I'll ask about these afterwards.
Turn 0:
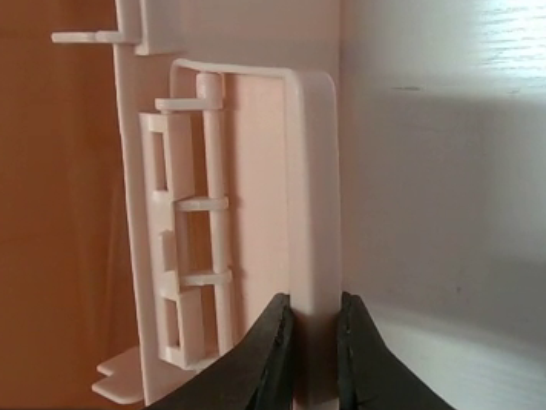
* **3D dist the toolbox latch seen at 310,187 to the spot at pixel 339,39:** 4.8 in
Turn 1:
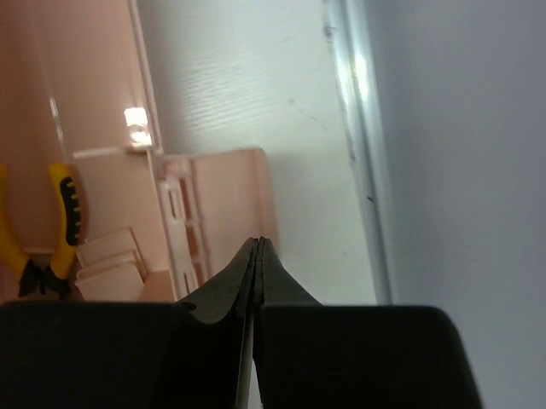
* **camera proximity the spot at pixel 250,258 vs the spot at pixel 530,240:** the spot at pixel 250,258
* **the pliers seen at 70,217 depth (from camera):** 9.4 in
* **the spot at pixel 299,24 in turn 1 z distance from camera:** 10.2 in
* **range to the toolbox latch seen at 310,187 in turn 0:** 5.0 in
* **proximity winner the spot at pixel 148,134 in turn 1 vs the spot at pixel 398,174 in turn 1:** the spot at pixel 148,134 in turn 1
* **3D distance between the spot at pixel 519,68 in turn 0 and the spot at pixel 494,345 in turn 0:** 3.9 in
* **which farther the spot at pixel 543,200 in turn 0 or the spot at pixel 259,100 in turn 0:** the spot at pixel 543,200 in turn 0
